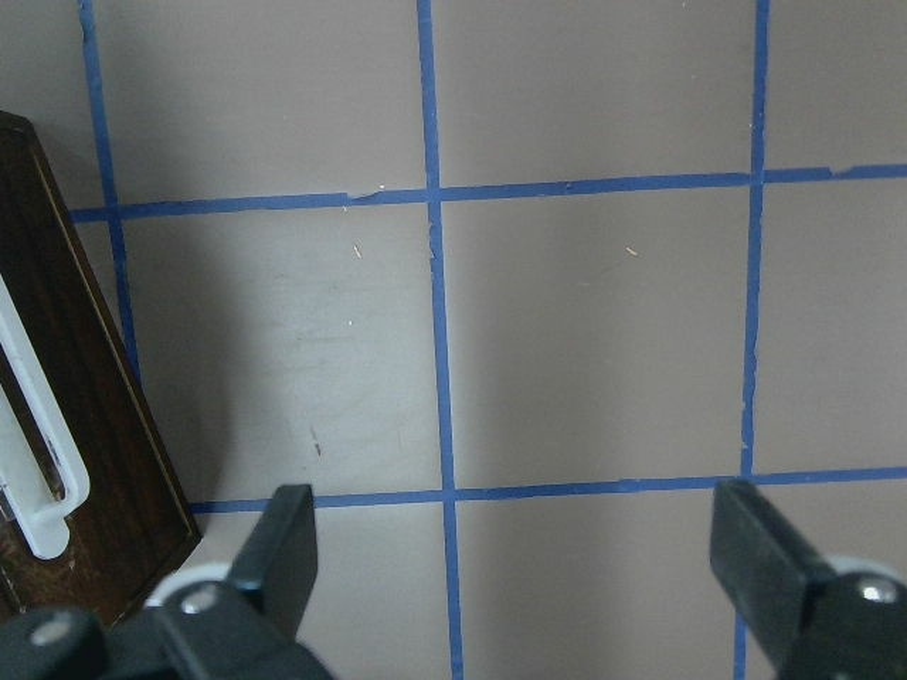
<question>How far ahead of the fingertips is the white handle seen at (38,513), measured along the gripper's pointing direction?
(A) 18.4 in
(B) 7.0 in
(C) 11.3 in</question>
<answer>B</answer>
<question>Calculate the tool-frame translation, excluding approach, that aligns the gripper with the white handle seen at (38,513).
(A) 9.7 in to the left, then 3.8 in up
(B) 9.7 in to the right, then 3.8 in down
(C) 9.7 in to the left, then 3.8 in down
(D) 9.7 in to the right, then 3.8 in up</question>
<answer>C</answer>
